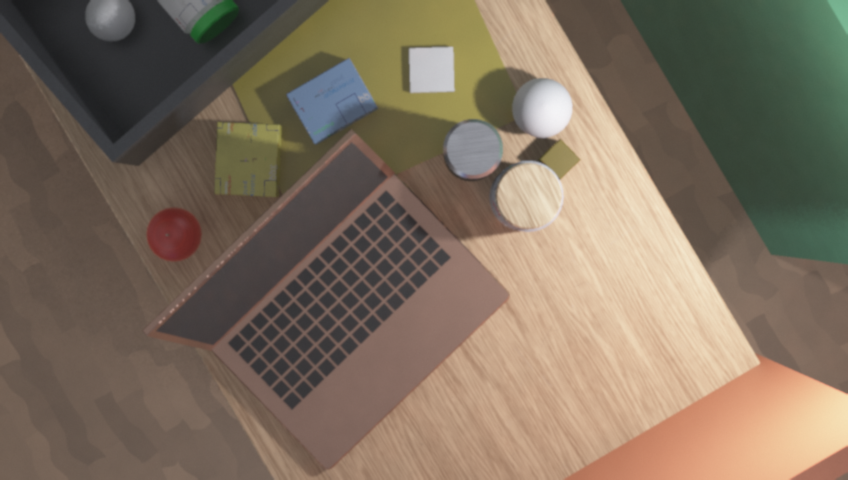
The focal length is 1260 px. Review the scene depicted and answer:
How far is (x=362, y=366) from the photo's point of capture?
4.924 feet

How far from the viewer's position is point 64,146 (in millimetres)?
2307

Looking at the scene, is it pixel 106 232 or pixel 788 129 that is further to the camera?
pixel 106 232

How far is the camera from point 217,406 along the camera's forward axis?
2.312 metres

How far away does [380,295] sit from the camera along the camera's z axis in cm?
149.8

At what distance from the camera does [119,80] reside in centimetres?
150.8

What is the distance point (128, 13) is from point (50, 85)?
0.136 metres

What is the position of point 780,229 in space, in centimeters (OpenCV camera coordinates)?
(59.9, -1.8, 211.6)

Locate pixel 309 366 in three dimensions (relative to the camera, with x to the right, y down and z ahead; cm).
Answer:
(-13.6, 15.1, 150.1)

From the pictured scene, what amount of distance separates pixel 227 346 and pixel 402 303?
0.215 metres

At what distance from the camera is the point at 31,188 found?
2309 mm

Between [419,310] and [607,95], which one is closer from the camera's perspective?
[419,310]

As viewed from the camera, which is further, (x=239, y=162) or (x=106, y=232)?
(x=106, y=232)

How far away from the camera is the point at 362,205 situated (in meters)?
1.497

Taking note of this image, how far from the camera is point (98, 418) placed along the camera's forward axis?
2.316 meters

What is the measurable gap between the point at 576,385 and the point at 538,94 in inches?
13.90

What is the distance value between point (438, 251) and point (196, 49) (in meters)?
0.377
